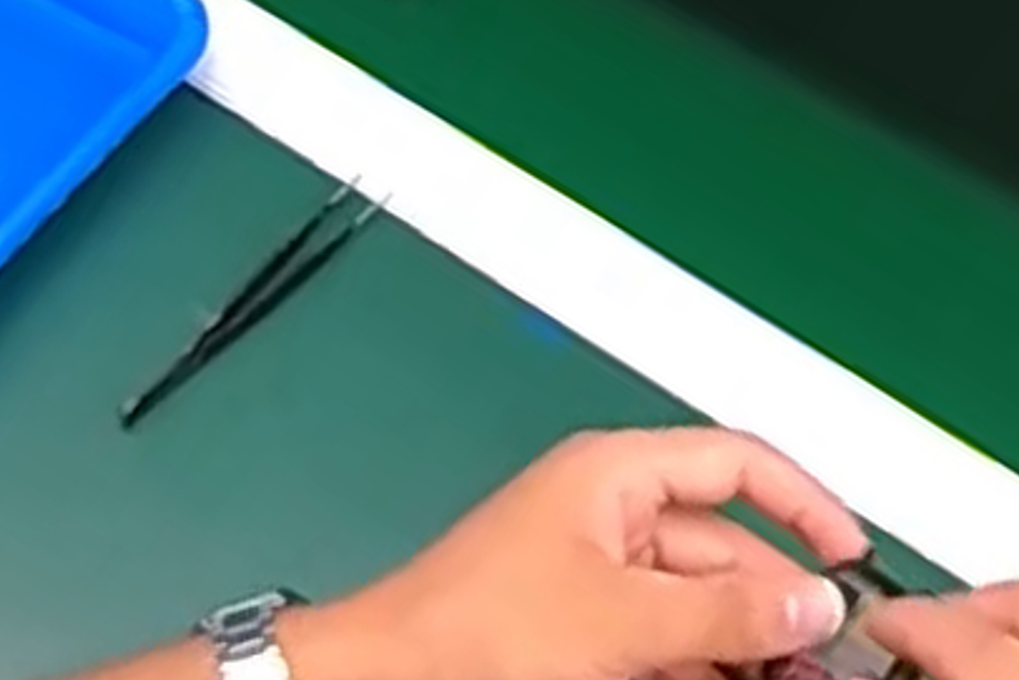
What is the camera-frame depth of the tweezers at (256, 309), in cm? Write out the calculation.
Edges: (121, 427), (365, 193)
Actual span across the line of sight ≈ 10.9 cm
Span in the image = √((365 − 121)² + (427 − 193)²) = 338 px
Focal length ≈ 1780 px
Depth = focal length × actual span / span in the image = 1780 × 10.9 / 338 = 57.4 cm
